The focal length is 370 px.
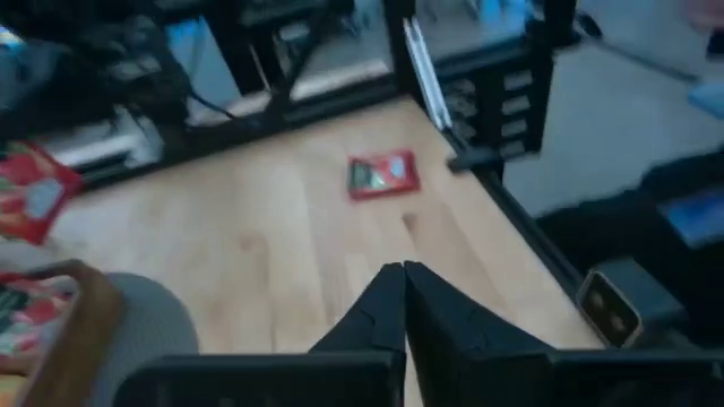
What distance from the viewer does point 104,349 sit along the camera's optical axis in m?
0.321

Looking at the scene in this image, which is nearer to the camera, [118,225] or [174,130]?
[118,225]

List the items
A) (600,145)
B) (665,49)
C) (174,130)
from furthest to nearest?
(665,49) → (600,145) → (174,130)

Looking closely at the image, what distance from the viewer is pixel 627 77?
1935 mm

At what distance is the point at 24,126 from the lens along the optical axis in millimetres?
243

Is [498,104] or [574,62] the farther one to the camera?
[574,62]

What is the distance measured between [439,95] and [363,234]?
0.233 meters

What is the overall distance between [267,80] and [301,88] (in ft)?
1.287

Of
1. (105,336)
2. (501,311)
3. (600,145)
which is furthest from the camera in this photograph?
(600,145)

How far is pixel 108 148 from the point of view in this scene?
607 millimetres

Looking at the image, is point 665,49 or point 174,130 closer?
point 174,130

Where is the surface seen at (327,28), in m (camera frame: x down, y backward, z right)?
(-0.227, -0.464, -0.048)

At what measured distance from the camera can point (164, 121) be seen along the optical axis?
1.758 feet

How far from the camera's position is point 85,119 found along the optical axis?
10.89 inches

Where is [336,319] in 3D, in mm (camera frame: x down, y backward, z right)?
(93, -302, -24)

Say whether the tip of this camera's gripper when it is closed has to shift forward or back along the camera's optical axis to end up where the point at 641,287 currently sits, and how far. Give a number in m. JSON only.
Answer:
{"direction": "forward", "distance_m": 0.104}

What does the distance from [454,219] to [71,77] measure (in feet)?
1.100

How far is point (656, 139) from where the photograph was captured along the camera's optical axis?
5.023 feet

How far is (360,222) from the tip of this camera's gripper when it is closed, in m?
0.273

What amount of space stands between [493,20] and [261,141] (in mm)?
2576

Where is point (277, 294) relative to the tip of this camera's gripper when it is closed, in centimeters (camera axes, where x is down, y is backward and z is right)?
(6.1, -22.5, -9.0)

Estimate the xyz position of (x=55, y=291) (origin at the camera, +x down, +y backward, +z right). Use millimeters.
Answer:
(74, -318, -272)

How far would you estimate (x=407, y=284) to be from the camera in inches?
3.51

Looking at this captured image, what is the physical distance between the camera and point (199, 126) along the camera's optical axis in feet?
1.823

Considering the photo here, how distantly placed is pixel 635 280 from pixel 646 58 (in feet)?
8.003

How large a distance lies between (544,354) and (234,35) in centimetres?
98.6

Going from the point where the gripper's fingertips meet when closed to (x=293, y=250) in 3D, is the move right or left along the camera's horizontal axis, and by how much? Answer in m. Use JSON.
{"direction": "left", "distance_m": 0.083}
